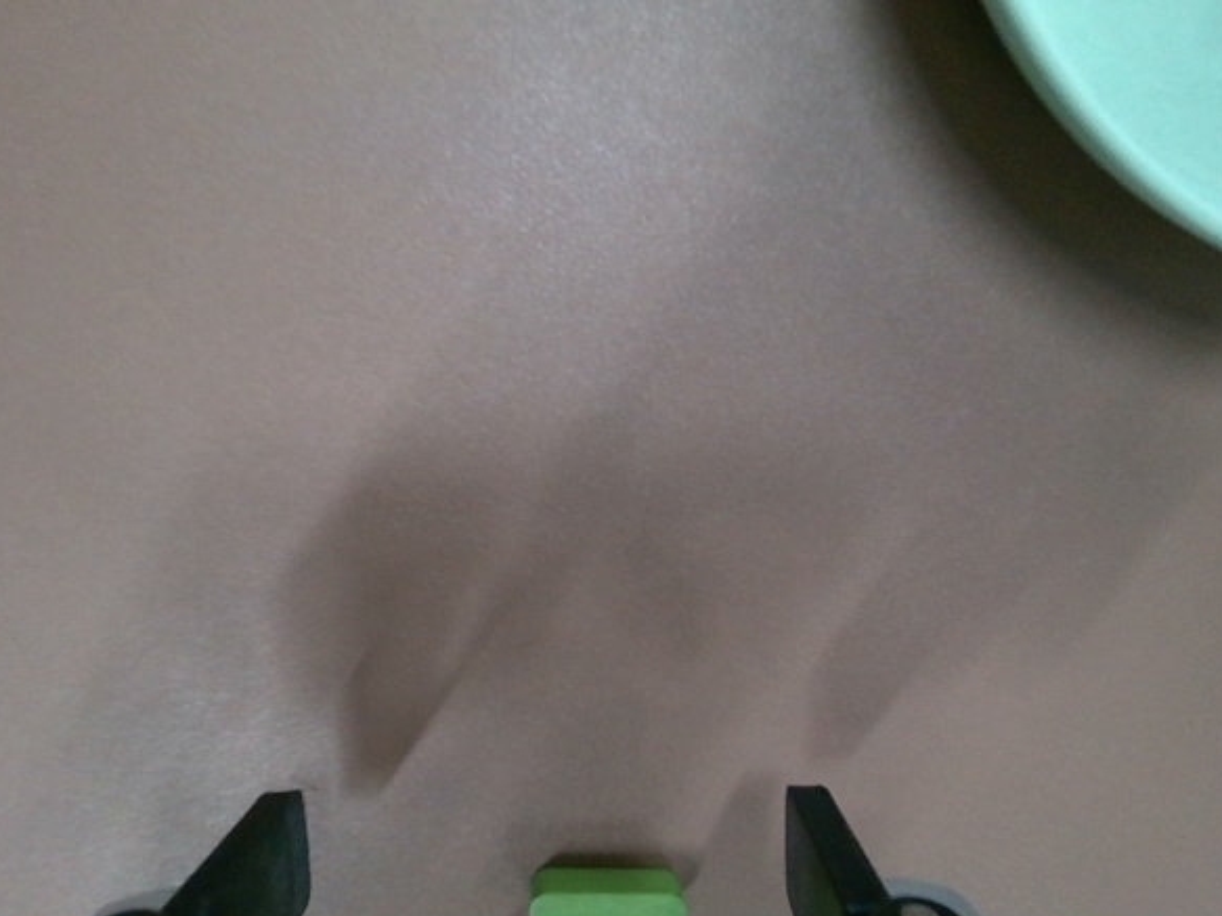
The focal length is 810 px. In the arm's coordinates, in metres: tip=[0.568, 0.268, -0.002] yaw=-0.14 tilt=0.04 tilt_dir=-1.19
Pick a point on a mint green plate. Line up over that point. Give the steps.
Mint green plate: pixel (1155, 82)
Spot straight below the gripper: (547, 793)
Gap right in the picture ≈ 0.110 m
Gap up in the picture ≈ 0.136 m
Picture right, in the arm's axes = (cos(yaw), sin(yaw)) = (cos(-0.14), sin(-0.14)) = (0.990, -0.140)
Picture up, in the arm's axes = (-sin(yaw), cos(yaw)) = (0.140, 0.990)
Move = gap right * picture right + gap up * picture up = 0.110 * (0.990, -0.140) + 0.136 * (0.140, 0.990) = (0.128, 0.119) m
New position = tip + move = (0.568, 0.268) + (0.128, 0.119) = (0.696, 0.387) m
Length of the move = sqrt(0.128^2 + 0.119^2) = 0.175 m
Lined up before moving (within 0.02 m)? 0.175 >= 0.02, so no
